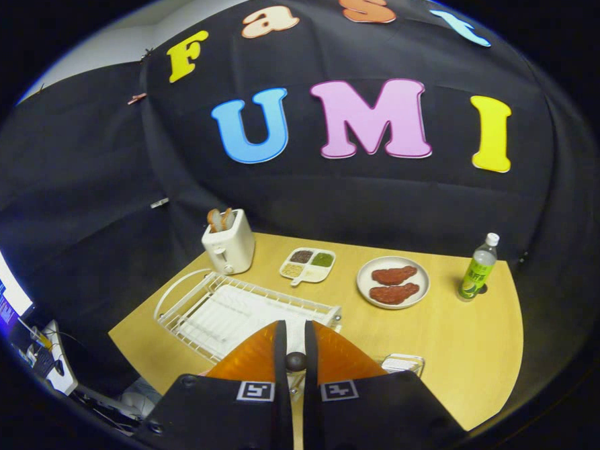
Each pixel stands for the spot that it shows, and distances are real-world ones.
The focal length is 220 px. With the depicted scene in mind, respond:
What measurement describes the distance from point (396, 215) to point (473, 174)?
327mm

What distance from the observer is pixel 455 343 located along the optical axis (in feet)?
1.063

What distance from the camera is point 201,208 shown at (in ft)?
3.473

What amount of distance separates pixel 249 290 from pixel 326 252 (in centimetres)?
28.1

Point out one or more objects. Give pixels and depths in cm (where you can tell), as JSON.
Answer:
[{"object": "green bottle", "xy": [478, 268], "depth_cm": 37.3}, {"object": "small clear basket", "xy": [403, 363]}, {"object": "wooden table", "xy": [467, 361]}, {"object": "white toaster", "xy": [228, 247], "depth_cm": 63.7}, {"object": "white plate", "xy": [393, 283], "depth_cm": 52.8}, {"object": "white wire dish rack", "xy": [225, 307]}]

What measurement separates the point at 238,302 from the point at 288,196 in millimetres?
489

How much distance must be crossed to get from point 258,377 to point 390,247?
79.7 cm

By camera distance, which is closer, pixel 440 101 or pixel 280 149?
pixel 440 101

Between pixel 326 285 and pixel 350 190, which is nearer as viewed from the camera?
pixel 326 285

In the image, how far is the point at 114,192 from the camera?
767mm

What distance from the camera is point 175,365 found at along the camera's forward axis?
361mm

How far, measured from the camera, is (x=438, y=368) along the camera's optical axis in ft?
0.930

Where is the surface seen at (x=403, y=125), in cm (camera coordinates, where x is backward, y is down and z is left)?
(-54.8, -34.7, -31.0)

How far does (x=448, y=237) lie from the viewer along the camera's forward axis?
66.5 centimetres

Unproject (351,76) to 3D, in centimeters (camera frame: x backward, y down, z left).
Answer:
(-51.5, -52.6, -15.7)

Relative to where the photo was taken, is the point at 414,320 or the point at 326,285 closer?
the point at 414,320

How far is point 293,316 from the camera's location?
486mm

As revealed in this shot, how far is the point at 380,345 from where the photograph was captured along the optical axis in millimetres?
378
